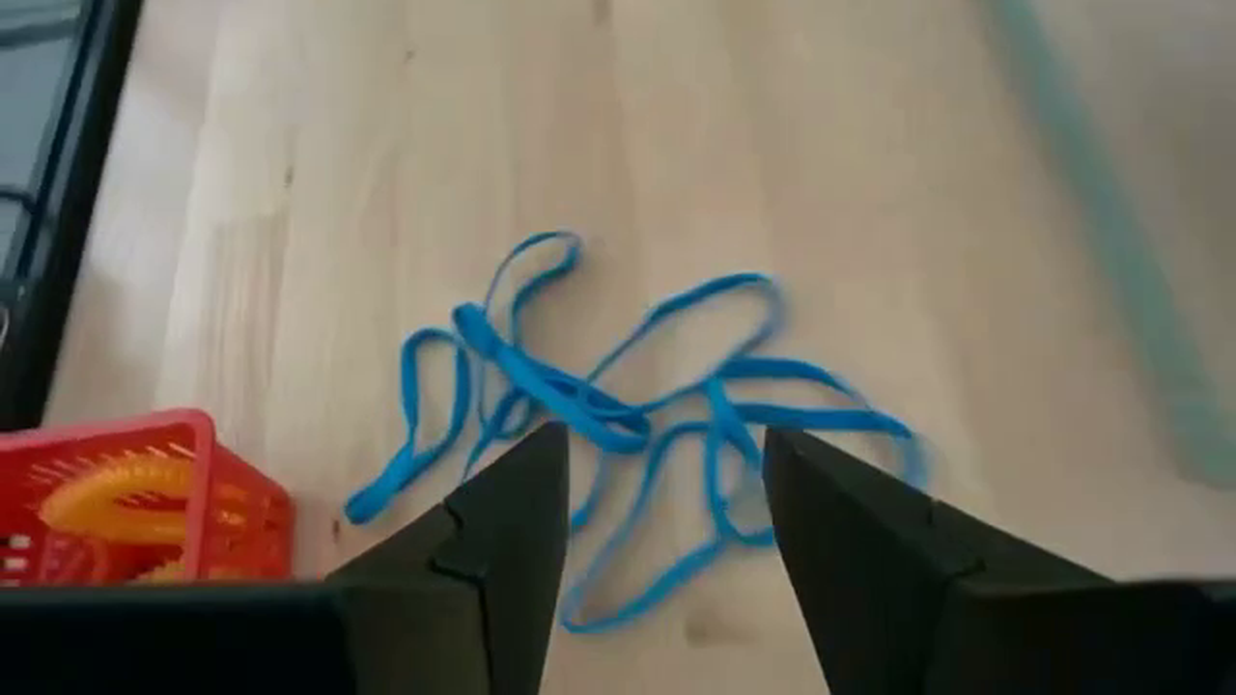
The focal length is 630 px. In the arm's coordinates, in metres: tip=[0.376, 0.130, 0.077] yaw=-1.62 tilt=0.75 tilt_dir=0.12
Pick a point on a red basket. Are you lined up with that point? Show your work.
Red basket: pixel (238, 508)
Spot straight below the gripper: (695, 510)
Offset right in the image ≈ -0.125 m
Offset up in the image ≈ -0.002 m
Image right, in the arm's axes = (cos(yaw), sin(yaw)) = (cos(-1.62), sin(-1.62)) = (-0.049, -0.999)
Image up, in the arm's axes = (-sin(yaw), cos(yaw)) = (0.999, -0.049)
Move = offset right × image right + offset up × image up = -0.125 × (-0.049, -0.999) + (-0.002) × (0.999, -0.049) = (0.004, 0.125) m
New position = tip + move = (0.376, 0.130) + (0.004, 0.125) = (0.380, 0.255) m
Length of the move = √(0.004² + 0.125²) = 0.125 m
Lined up (within 0.02 m)? 0.125 ≥ 0.02, so no
